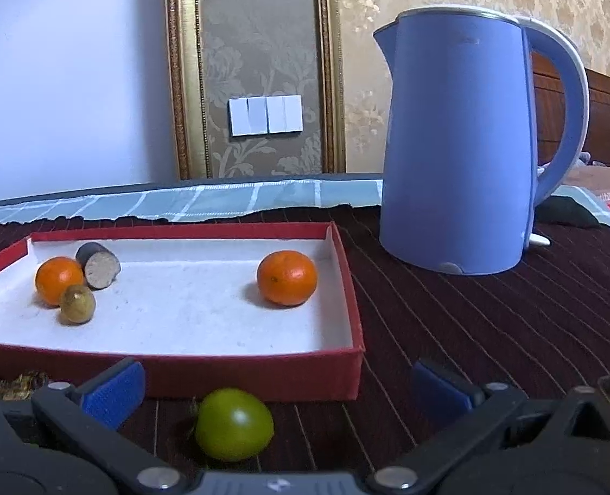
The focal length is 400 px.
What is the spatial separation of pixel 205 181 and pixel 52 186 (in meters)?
0.550

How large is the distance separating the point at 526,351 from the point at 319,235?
7.92 inches

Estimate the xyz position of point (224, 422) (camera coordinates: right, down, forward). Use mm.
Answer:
(-32, 72, 153)

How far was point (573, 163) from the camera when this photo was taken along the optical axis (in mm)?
316

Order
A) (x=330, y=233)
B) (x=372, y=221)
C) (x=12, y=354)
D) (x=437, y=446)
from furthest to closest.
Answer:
1. (x=372, y=221)
2. (x=330, y=233)
3. (x=12, y=354)
4. (x=437, y=446)

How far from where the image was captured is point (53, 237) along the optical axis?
14.01 inches

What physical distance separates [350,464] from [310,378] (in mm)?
47

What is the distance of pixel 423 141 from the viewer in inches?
12.86

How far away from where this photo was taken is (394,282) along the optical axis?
327mm

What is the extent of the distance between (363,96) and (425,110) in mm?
784

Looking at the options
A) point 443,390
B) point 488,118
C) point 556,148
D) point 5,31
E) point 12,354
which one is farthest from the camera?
point 556,148

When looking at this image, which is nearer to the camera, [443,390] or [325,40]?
[443,390]

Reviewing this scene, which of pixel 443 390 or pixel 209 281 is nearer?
pixel 443 390

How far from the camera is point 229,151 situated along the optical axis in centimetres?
93.3

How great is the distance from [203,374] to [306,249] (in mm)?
192

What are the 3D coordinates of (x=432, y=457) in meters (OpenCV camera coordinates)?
(0.023, 0.036, 0.062)

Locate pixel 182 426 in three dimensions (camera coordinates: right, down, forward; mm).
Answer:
(-60, 90, 183)

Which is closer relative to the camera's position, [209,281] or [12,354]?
[12,354]

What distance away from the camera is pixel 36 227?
0.485 metres

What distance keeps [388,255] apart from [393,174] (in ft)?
0.247

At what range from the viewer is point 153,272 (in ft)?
1.129

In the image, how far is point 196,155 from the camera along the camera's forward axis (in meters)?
0.896

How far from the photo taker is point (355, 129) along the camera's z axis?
3.492 feet
